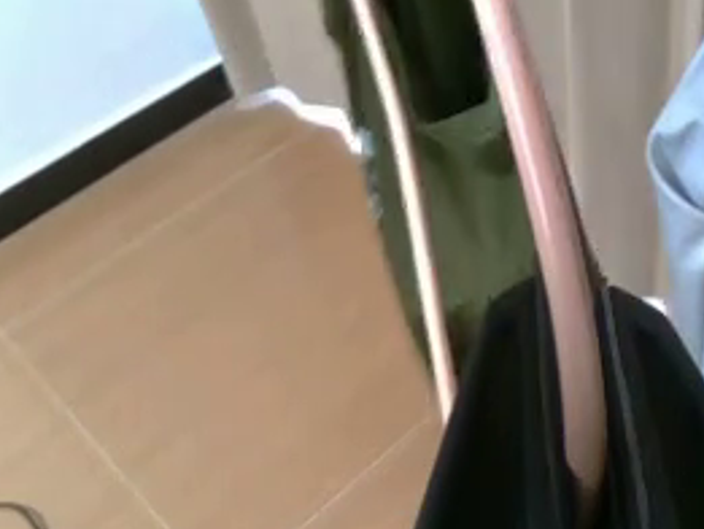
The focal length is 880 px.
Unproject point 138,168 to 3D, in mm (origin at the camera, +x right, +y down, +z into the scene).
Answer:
(-434, -194, 1969)

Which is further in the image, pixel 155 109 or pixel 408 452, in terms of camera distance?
pixel 155 109

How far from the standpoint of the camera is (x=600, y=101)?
1.030m

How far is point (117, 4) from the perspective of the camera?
1.903 metres

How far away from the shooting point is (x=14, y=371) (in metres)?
1.695

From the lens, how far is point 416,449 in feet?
4.343

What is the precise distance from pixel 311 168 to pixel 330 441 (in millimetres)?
614

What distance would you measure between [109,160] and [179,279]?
424 millimetres

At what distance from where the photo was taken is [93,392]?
160.4cm

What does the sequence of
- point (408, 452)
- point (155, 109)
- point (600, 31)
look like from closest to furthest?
point (600, 31), point (408, 452), point (155, 109)

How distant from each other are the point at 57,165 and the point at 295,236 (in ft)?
1.913

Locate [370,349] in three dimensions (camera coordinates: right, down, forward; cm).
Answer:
(3.5, 14.3, 146.6)

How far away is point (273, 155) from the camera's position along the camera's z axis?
1846 millimetres

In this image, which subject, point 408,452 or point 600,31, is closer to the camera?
point 600,31

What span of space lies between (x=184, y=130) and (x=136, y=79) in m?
0.144

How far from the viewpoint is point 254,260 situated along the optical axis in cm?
168.7

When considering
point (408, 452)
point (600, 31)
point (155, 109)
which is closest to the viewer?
point (600, 31)

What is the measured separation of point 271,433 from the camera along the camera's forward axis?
1427 mm

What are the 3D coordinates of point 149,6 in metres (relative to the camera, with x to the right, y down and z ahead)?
(-0.397, -0.518, 1.934)

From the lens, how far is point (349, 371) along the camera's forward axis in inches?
57.34

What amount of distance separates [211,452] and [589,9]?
0.898 metres

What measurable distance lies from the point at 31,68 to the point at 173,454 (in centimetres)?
87.4
